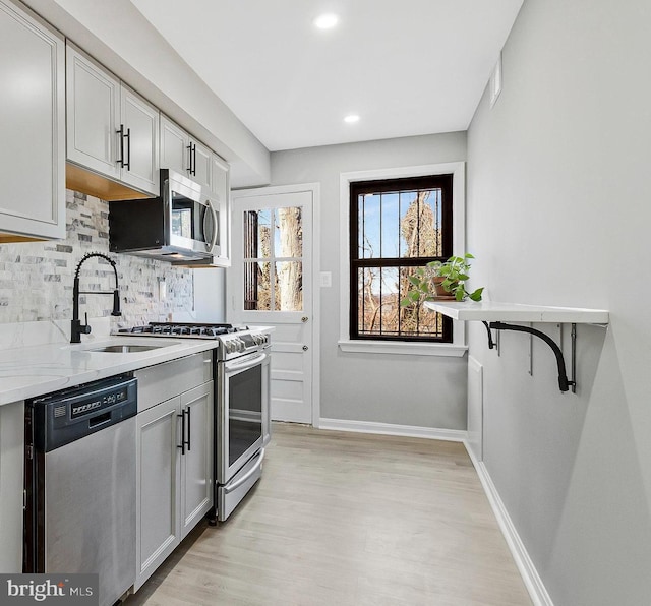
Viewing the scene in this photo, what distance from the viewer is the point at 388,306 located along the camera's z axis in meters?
3.50

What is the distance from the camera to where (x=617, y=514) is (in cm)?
100

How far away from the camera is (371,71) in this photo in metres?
2.37

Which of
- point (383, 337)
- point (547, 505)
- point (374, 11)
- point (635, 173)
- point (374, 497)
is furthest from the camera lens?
point (383, 337)

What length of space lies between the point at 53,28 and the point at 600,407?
7.74 feet

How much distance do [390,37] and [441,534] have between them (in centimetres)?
261

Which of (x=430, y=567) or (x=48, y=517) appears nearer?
(x=48, y=517)

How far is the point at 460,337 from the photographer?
3.25 m

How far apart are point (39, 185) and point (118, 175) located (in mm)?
443

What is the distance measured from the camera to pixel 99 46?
65.0 inches

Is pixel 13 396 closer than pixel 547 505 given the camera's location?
Yes

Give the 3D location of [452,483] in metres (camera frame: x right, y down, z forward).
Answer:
(0.82, 1.17, 2.51)

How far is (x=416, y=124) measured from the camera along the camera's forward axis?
10.2ft

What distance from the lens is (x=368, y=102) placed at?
2.74 meters

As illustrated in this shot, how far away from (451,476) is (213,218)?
239cm

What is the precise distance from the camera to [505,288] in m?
2.09

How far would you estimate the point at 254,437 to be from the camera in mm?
2457

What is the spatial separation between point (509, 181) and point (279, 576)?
7.12 feet

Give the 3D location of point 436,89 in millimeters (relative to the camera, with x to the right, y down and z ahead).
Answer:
(744, -1423, 2584)

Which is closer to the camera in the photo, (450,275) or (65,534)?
(65,534)

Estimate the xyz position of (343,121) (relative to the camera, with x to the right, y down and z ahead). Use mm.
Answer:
(140, -1425, 3037)

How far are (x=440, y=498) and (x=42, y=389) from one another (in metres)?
2.14

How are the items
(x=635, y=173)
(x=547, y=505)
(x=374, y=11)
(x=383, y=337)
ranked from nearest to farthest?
(x=635, y=173)
(x=547, y=505)
(x=374, y=11)
(x=383, y=337)
